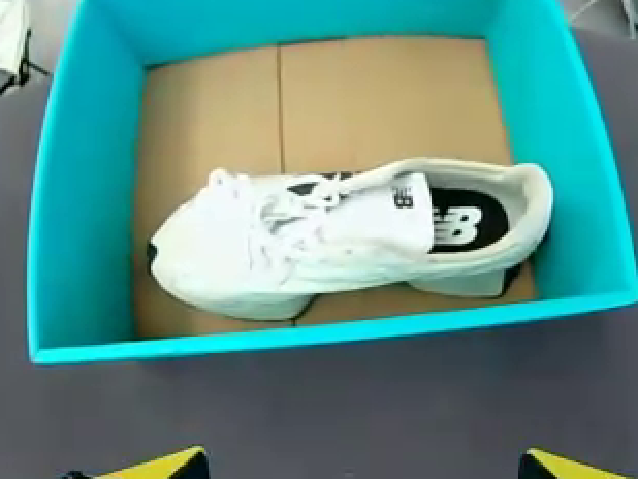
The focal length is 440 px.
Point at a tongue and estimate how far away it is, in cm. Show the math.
Location: (393, 213)
Edge pixels: (331, 214), (432, 214)
Apparent size = 432 - 331 = 101 px
Real size ~ 6.2 cm
Distance from the camera = focal length * real size / apparent size = 440 * 6.2 / 101 = 27.0 cm
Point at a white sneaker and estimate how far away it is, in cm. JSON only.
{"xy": [250, 246], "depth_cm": 27.1}
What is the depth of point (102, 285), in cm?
29.3
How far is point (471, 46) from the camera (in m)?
0.38
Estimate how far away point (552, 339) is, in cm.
36.1
